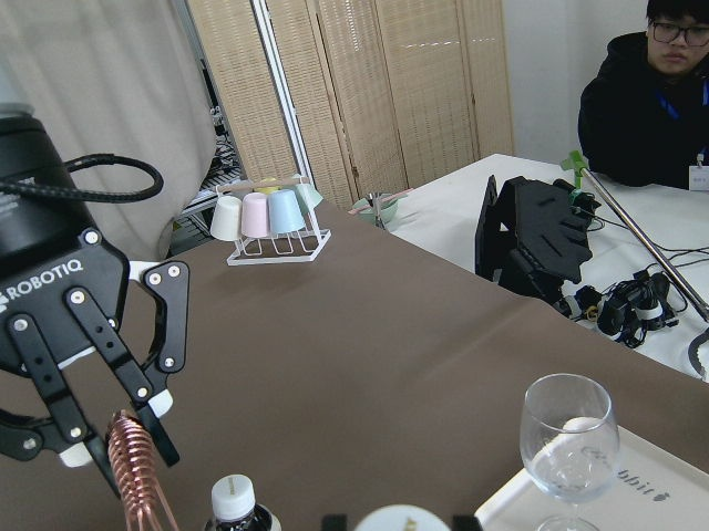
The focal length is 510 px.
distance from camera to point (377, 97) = 210.4 centimeters
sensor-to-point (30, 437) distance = 23.4 centimeters
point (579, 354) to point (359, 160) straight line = 144.9 centimeters
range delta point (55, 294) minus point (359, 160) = -178.5 centimeters
